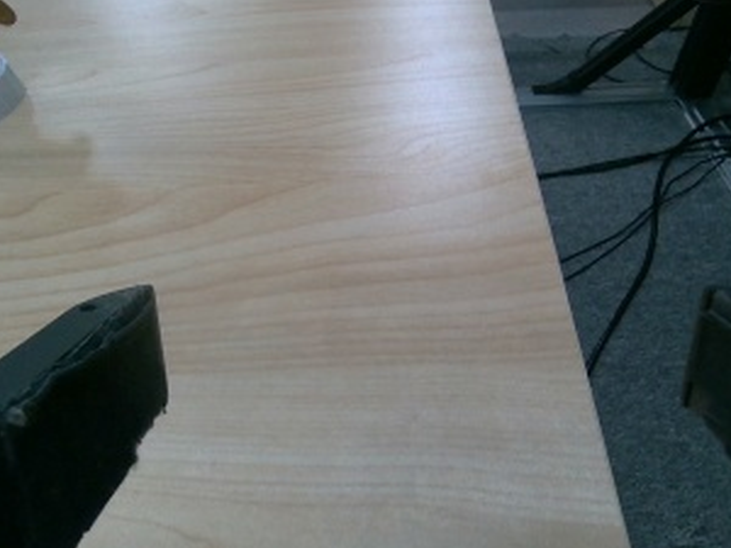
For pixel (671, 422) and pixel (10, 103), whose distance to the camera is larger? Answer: Pixel (671, 422).
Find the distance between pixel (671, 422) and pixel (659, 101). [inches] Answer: 33.8 inches.
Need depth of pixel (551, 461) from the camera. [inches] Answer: 5.5 inches.
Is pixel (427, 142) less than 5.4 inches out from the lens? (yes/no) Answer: No.
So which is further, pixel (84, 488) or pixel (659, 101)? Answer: Pixel (659, 101).
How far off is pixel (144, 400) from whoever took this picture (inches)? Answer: 3.2 inches.
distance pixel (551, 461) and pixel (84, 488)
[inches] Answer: 4.5 inches.
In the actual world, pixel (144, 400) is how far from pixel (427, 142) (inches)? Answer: 6.8 inches.
